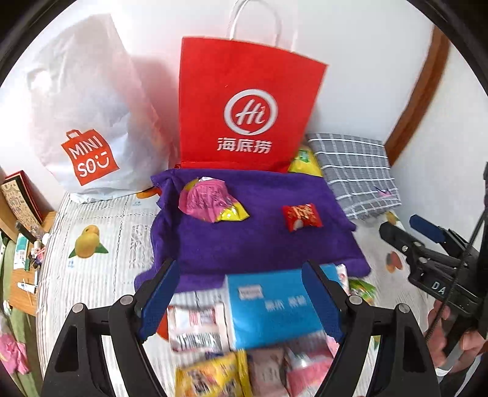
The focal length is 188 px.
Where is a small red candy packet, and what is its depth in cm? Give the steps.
Position in the image: (302, 216)
Endpoints: (300, 204), (304, 227)
Span in the image = √((304 − 300)² + (227 − 204)²) = 23 px
Real span ≈ 4.2 cm
Depth = focal length × real span ÷ span in the image = 188 × 4.2 ÷ 23 = 34.3 cm
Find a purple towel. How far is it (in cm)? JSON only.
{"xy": [256, 238], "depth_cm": 30.3}
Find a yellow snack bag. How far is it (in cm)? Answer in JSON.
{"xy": [305, 162], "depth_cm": 39.7}
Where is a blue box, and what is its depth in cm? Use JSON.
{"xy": [275, 305], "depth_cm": 18.4}
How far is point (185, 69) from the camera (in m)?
0.190
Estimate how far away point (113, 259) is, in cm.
23.3
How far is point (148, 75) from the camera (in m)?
0.251
